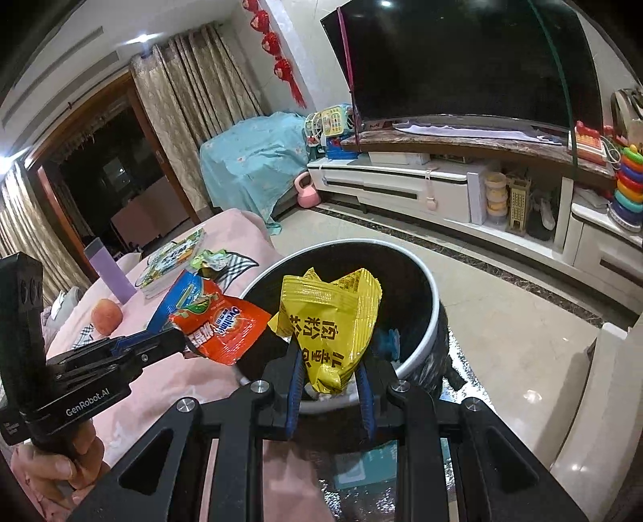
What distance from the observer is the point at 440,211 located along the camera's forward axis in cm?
93.4

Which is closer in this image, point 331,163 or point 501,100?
point 501,100

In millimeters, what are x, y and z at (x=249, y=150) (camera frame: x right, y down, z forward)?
(-576, -943, 1625)

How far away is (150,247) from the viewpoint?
3.13 metres

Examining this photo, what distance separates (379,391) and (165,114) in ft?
8.91

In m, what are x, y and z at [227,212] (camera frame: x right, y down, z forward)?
(-0.301, -0.192, 0.692)

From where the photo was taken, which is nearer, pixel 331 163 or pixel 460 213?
pixel 460 213

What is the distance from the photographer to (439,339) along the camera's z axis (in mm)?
166

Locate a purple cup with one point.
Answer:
[109,273]

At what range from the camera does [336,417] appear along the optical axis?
0.14 metres

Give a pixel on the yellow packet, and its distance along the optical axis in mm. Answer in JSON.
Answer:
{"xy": [334, 321], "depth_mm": 105}

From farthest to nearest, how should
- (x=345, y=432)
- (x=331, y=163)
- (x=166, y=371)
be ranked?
(x=331, y=163) > (x=166, y=371) > (x=345, y=432)

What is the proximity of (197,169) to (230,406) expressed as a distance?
260.2cm

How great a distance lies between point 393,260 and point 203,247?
1.486 feet

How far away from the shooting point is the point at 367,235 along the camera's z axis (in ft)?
4.10

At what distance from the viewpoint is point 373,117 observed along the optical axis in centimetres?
109.4

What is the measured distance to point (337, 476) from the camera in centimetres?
27.8

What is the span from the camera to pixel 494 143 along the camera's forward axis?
59.0 cm

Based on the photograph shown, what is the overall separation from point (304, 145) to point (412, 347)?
168.1 centimetres
